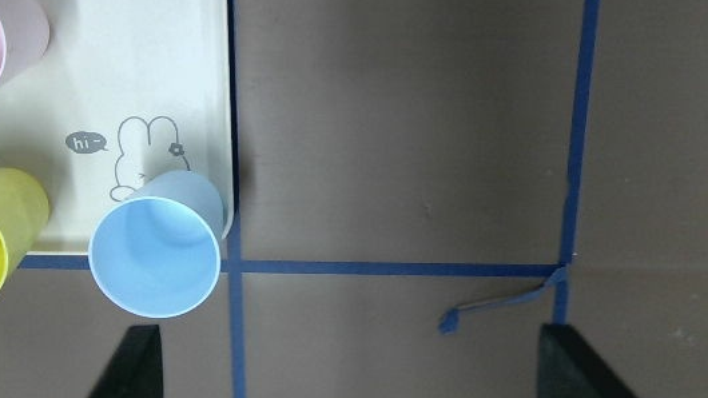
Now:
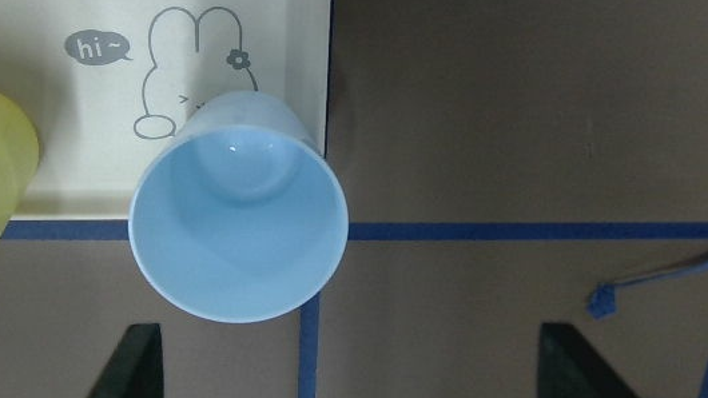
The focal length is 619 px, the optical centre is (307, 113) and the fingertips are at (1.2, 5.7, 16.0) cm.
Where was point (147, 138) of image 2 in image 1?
[119, 201]
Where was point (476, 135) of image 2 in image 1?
[343, 199]
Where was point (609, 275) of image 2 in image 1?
[453, 302]
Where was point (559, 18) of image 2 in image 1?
[393, 120]
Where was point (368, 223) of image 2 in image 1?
[271, 260]
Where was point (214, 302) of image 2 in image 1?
[146, 305]
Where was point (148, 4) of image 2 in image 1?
[117, 115]
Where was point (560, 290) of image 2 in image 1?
[417, 312]
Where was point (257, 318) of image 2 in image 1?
[167, 315]
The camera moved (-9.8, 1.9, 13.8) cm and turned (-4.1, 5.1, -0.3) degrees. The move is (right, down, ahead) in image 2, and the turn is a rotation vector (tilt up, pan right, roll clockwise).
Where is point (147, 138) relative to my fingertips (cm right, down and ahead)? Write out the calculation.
Same point in image 1: (119, 201)
Lens distortion: small
With the camera's turn undone = (119, 201) rotated by (4.1, -5.1, 0.3) degrees = (58, 157)
Shift in x = 58 − 147 = -89 px
Pixels from centre = 58 − 307 = -249 px
Depth = (focal length × move right − pixels from centre × move ahead) / shift = (619 × (-9.8) − (-249) × 13.8) / (-89) = (-6066.2 − (-3436.2)) / (-89) = -2630 / (-89) = 29.6 cm
Right of the camera = (x − centre x) × depth / focal length = (147 − 307) × 29.6 / 619 = -7.7 cm
Down from the camera = (y − centre y) × depth / focal length = (138 − 113) × 29.6 / 619 = 1.2 cm
From the fingertips = (right, down, depth) − fingertips = (-7.7, 1.2, 29.6) − (1.2, 5.7, 16.0) = (-8.9, -4.5, 13.6) cm
Between the fingers? no
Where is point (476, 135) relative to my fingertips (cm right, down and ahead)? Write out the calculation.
Same point in image 1: (343, 199)
Lens distortion: small
With the camera's turn undone = (343, 199) rotated by (4.1, -5.1, 0.3) degrees = (287, 154)
Shift in x = 287 − 476 = -189 px
Pixels from centre = 287 − 307 = -20 px
Depth = (focal length × move right − pixels from centre × move ahead) / shift = (619 × (-9.8) − (-20) × 13.8) / (-189) = (-6066.2 − (-276)) / (-189) = -5790.2 / (-189) = 30.6 cm
Right of the camera = (x − centre x) × depth / focal length = (476 − 307) × 30.6 / 619 = 8.4 cm
Down from the camera = (y − centre y) × depth / focal length = (135 − 113) × 30.6 / 619 = 1.1 cm
From the fingertips = (right, down, depth) − fingertips = (8.4, 1.1, 30.6) − (1.2, 5.7, 16.0) = (7.2, -4.6, 14.6) cm
Between the fingers? no
